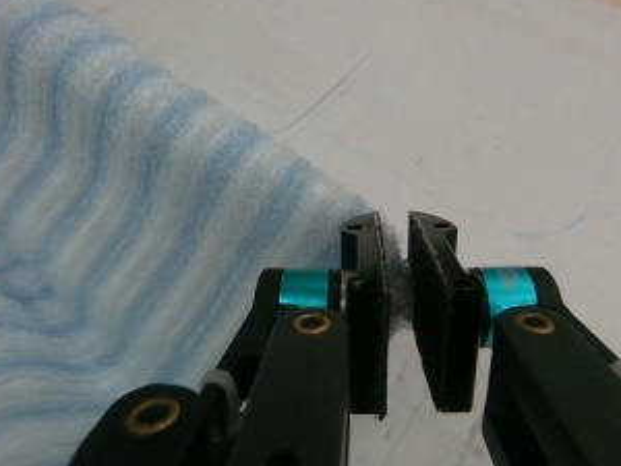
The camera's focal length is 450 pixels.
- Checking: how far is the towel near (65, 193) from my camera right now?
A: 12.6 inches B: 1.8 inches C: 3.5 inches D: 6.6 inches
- D
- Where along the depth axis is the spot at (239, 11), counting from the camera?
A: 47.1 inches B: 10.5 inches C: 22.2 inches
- B
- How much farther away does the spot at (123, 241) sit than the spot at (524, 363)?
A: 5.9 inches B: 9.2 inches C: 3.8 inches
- C
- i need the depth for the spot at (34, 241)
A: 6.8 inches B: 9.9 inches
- A
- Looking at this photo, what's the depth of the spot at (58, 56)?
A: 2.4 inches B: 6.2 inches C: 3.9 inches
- B
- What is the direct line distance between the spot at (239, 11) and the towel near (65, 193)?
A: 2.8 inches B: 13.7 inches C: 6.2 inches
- C
